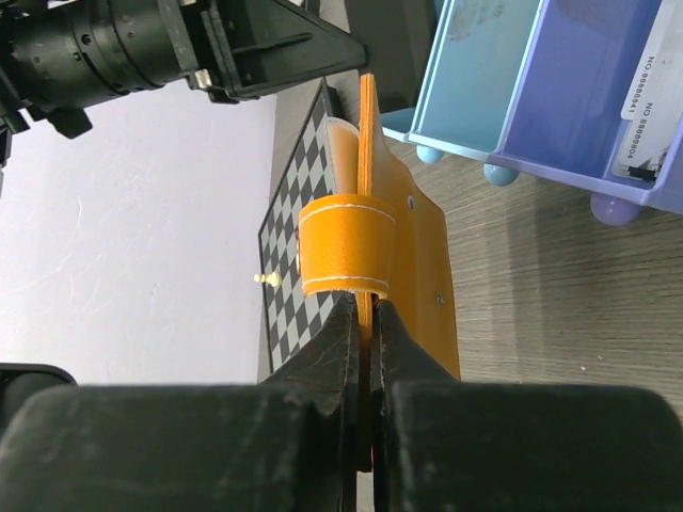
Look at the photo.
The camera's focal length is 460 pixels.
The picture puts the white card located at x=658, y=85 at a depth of 189 mm.
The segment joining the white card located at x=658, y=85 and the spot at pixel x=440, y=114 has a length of 109 mm.
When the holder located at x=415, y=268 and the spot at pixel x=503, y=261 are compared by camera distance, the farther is the spot at pixel x=503, y=261.
